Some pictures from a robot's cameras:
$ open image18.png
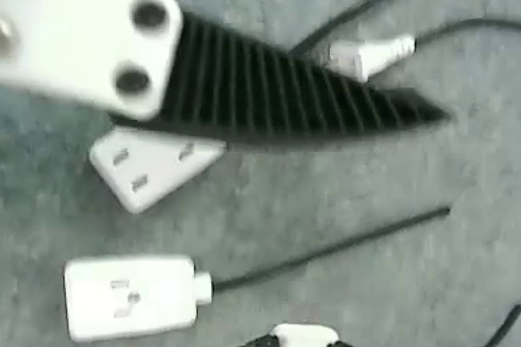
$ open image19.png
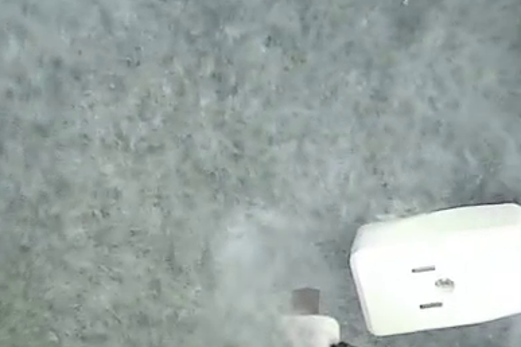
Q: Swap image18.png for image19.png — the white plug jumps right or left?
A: right
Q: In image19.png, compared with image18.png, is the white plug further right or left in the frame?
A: right
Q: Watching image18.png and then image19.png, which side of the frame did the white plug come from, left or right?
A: left
